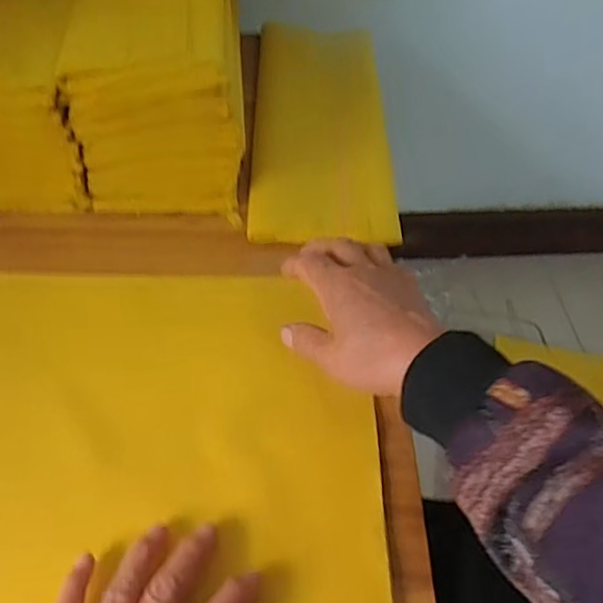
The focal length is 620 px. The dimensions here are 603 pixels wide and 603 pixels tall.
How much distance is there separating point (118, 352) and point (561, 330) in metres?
0.83

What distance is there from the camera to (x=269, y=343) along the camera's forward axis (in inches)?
17.66

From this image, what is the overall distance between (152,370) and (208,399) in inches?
1.79

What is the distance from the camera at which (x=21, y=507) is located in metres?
0.38

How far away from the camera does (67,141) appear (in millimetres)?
467

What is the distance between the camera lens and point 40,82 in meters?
0.43

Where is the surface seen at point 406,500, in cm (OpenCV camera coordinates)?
(6.6, 12.6, 39.1)

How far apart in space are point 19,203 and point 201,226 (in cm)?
15.1

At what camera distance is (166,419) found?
0.42 meters

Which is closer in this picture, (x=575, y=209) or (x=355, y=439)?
(x=355, y=439)

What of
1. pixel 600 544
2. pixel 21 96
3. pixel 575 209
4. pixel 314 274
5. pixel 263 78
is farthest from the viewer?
pixel 575 209

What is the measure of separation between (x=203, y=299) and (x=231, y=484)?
14.5 centimetres

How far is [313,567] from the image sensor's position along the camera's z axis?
35.7 centimetres

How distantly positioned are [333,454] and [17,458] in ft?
0.66

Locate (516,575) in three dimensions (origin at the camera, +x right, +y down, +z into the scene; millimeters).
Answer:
(106, 134, 303)

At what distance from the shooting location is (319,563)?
0.36m

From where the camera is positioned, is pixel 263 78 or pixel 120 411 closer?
pixel 120 411

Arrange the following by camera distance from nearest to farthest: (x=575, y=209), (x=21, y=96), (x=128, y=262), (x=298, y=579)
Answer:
(x=298, y=579)
(x=21, y=96)
(x=128, y=262)
(x=575, y=209)

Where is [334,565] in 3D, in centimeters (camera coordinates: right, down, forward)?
(1.9, 15.3, 35.7)

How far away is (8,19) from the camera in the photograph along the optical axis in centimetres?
47.1

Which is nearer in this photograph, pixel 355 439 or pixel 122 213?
pixel 355 439

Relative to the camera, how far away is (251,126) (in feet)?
1.96

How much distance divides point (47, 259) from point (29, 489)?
19.2 centimetres
